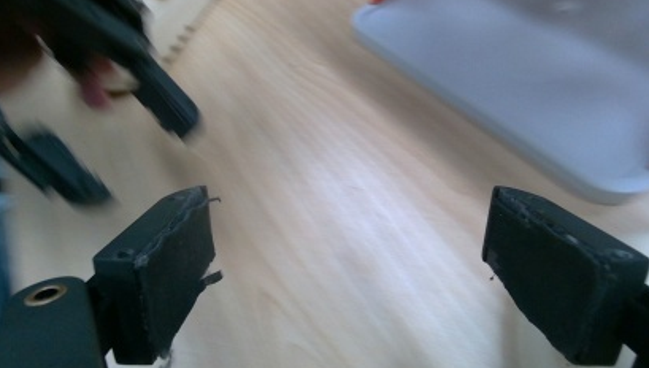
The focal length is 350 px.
Question: Identify the one closer to the camera: pixel <413, 127> or pixel <576, 275>.
Answer: Pixel <576, 275>.

Question: Which is closer: pixel <138, 83>, pixel <284, 34>?
Answer: Pixel <138, 83>.

Question: Depth of pixel <360, 164> from the viewer in cm?
Answer: 22.8 centimetres.

